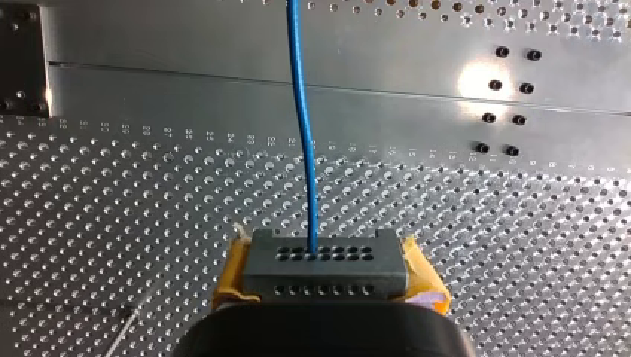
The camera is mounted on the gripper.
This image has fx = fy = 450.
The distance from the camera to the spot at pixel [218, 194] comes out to 454mm.
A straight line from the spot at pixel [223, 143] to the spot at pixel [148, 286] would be 181mm long.
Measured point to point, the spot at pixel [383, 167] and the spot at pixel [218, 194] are 169mm apart.
